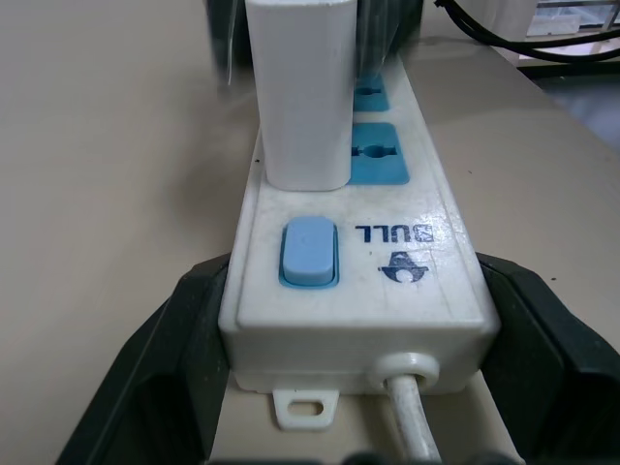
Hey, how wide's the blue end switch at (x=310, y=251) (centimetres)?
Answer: 1.3 cm, roughly.
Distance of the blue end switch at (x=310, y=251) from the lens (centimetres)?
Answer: 8.4 cm or so.
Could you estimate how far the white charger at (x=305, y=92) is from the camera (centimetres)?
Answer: I'd estimate 8.3 cm.
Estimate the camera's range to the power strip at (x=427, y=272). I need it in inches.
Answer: That's 3.3 in.
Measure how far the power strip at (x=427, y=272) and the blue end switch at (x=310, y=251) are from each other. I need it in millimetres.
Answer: About 26 mm.
